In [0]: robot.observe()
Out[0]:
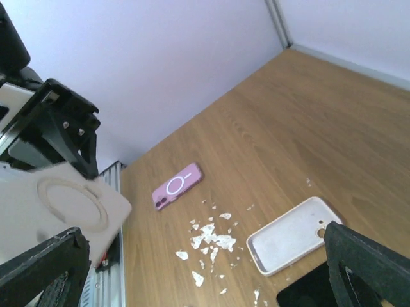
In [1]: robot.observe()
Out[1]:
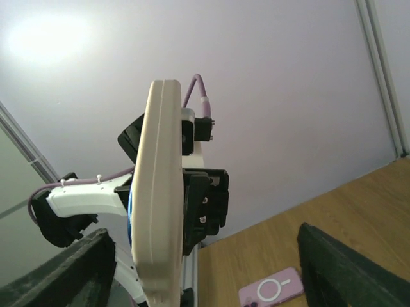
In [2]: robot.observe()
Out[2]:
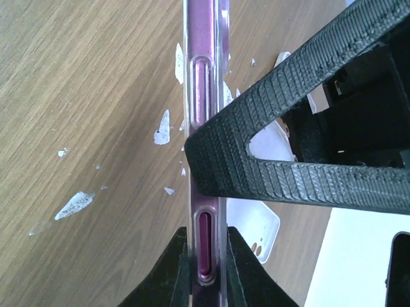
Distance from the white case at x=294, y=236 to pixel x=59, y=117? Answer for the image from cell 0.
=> Around 0.379 metres.
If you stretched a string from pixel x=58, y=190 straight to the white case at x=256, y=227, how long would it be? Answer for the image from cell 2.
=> Around 0.272 metres.
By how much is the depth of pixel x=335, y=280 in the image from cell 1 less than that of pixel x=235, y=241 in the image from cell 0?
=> 0.398 metres.
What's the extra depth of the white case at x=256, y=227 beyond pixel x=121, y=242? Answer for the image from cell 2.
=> Around 0.149 metres.
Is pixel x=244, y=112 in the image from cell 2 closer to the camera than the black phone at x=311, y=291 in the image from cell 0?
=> Yes.
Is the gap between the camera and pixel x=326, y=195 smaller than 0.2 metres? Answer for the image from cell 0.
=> No.
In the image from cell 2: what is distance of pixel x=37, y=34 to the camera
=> Around 0.159 metres.
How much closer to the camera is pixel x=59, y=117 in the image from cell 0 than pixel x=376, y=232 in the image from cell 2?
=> 0.323 metres.
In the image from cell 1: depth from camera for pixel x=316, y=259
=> Around 0.081 metres.
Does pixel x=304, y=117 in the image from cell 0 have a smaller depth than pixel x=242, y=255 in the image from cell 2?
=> No.
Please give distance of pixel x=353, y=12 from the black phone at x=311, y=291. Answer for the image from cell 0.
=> Around 0.542 metres.
